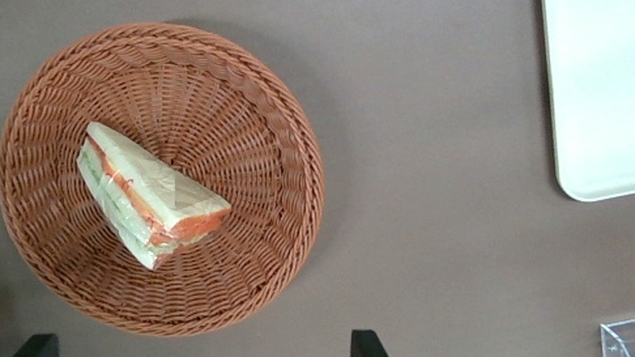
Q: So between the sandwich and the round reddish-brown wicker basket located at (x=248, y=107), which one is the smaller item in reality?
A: The sandwich.
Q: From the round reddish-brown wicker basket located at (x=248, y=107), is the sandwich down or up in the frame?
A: Down.
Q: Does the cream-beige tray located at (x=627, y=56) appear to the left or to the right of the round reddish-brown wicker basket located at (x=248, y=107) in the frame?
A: Right.
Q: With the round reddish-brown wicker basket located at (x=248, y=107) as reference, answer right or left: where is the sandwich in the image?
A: Left.
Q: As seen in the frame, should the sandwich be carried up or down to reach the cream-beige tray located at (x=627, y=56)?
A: Up.
